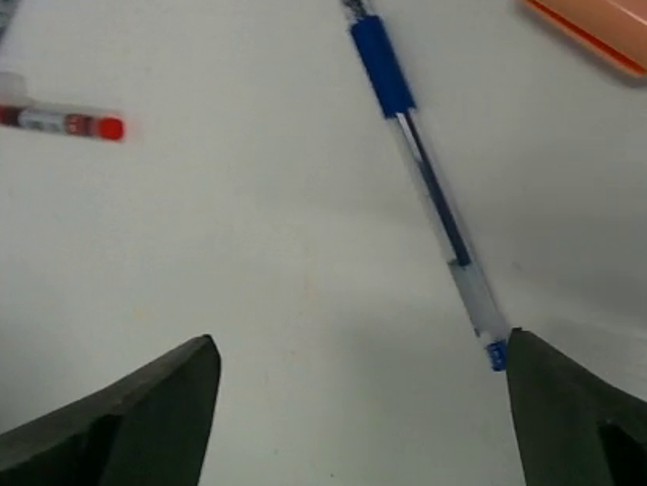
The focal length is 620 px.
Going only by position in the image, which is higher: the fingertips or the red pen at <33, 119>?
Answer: The red pen at <33, 119> is higher in the image.
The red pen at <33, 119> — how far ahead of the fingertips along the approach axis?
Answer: 145 mm from the fingertips.
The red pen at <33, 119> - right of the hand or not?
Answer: nope
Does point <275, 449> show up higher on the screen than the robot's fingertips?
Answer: Nope.
